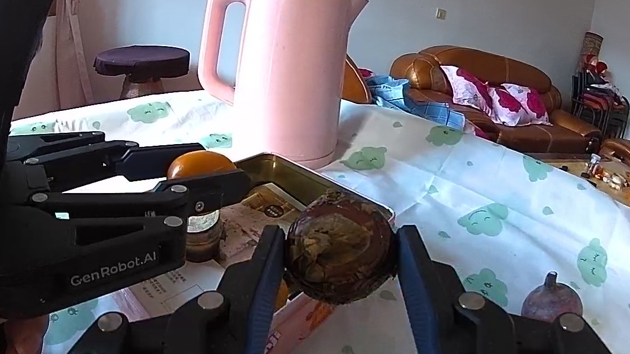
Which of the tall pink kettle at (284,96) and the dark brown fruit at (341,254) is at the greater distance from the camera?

The more distant is the tall pink kettle.

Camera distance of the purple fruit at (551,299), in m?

Close to 0.199 m.

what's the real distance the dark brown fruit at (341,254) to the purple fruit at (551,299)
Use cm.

Close to 19.8 cm.

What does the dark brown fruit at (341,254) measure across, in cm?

Approximately 3.7 cm.

